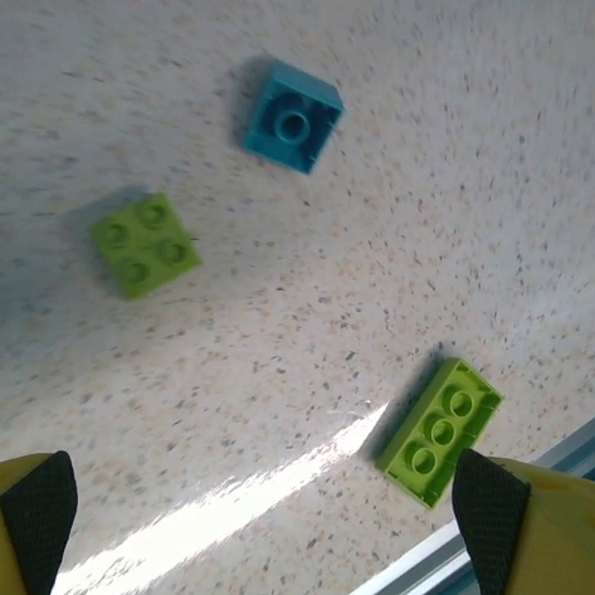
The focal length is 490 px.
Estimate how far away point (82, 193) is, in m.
0.20
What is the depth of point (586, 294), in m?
0.26
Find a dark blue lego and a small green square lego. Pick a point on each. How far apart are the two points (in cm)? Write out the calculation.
Dark blue lego: pixel (300, 107), depth ≈ 19.7 cm
Small green square lego: pixel (142, 242), depth ≈ 18.1 cm
Difference in the image plane ≈ 8.2 cm
Depth difference = 19.7 − 18.1 = 1.6 cm
Total distance = √(difference in the image plane² + depth difference²) = √(8.2² + 1.6²) = 8.4 cm
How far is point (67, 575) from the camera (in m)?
0.19
